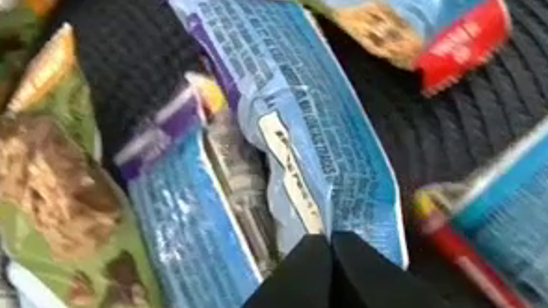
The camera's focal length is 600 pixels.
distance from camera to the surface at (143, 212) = 14.1 cm
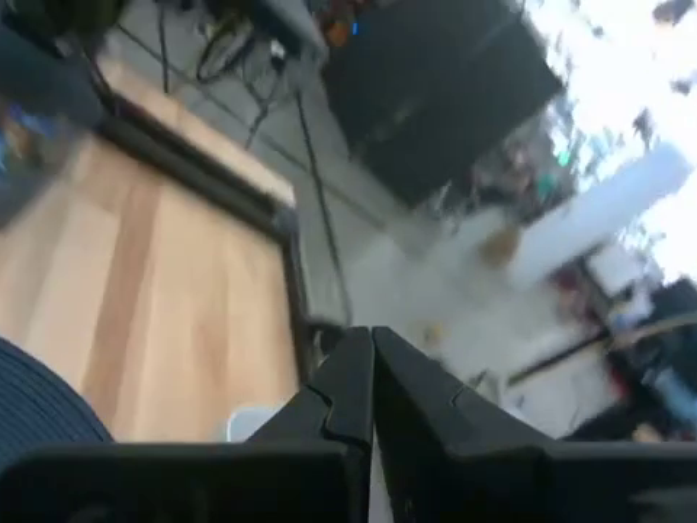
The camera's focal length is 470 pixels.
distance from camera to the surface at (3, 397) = 27.7 cm
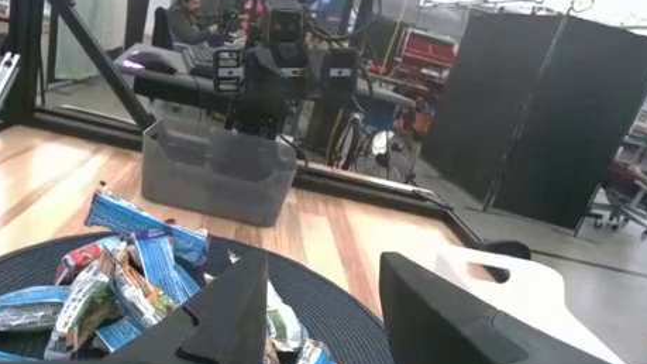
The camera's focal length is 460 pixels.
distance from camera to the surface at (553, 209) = 413.8 cm
